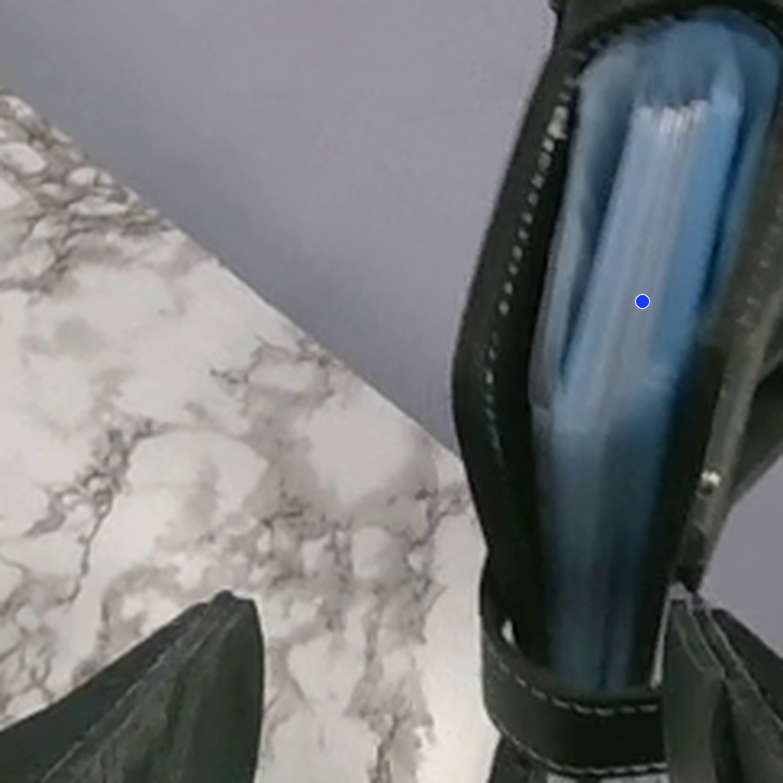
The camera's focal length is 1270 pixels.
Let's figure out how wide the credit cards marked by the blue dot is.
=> 1.9 cm
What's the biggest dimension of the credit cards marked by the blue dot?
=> 8.5 cm
